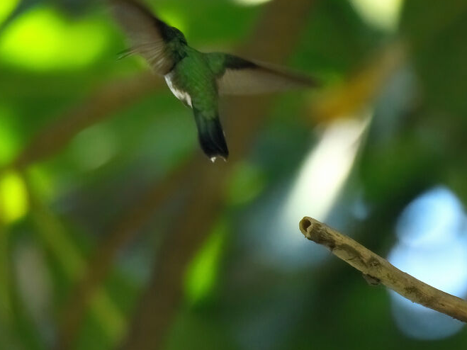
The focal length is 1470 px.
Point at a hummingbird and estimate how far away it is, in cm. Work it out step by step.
Position in the image: (195, 69)
Edges: (108, 2), (313, 86)
Span in pixels = √((313 - 108)² + (86 - 2)²) = 222 px
Actual span ≈ 10.5 cm
Depth = focal length · actual span / span in pixels = 1470 · 10.5 / 222 = 69.5 cm
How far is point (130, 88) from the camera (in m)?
0.984
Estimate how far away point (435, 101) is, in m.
1.057
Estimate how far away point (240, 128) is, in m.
0.949
